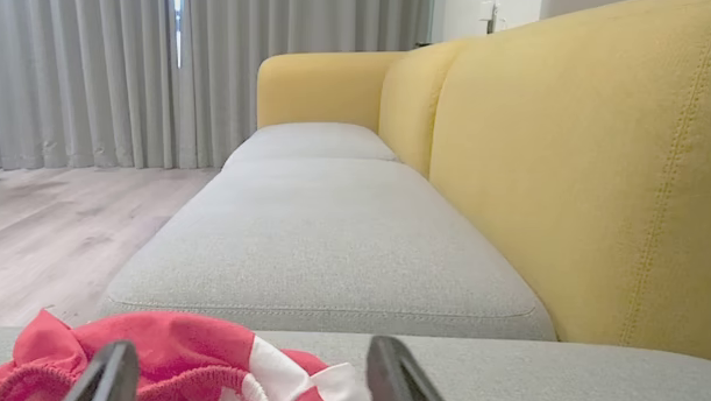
Work out how far point [489, 180] is from the camera's viewpoint.
(A) 0.15 meters
(B) 0.30 meters
(C) 1.11 meters
(D) 0.57 meters
Answer: (C)
Work out how far point [7, 216] is from the camera's viewpoint.
(A) 2.36 meters
(B) 6.91 meters
(C) 4.04 meters
Answer: (A)
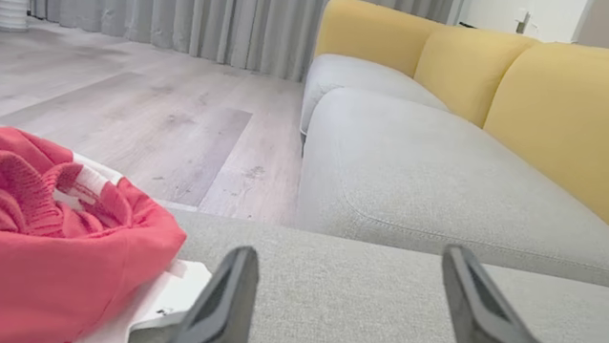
Work out how far point [397, 86] is from the camera's viewpoint.
(A) 1.40 meters
(B) 2.76 meters
(C) 1.96 meters
(D) 0.99 meters
Answer: (C)
Work out how far point [472, 305] is from the camera's viewpoint.
(A) 0.08 meters
(B) 0.06 meters
(C) 0.13 meters
(D) 0.04 meters
Answer: (A)
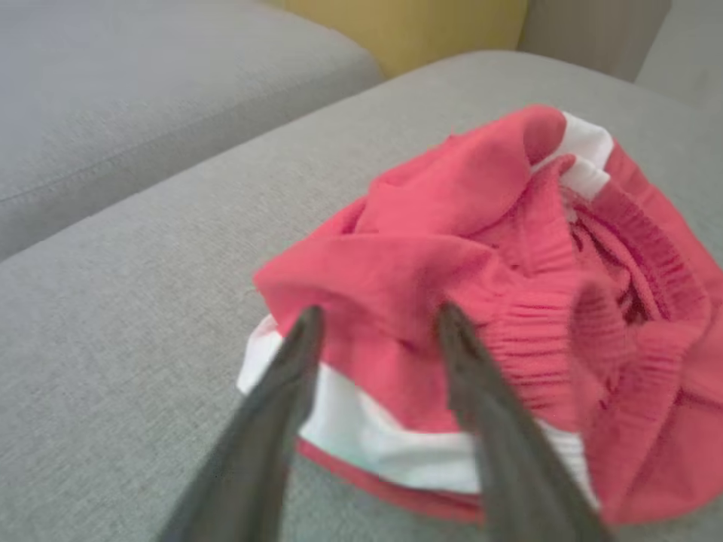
Work out how far point [310, 137] is from the camera's viewpoint.
(A) 0.11 meters
(B) 0.52 meters
(C) 0.18 meters
(D) 0.31 meters
Answer: (D)
Work out how far point [74, 82] is from the camera's viewpoint.
(A) 0.42 meters
(B) 0.21 meters
Answer: (A)
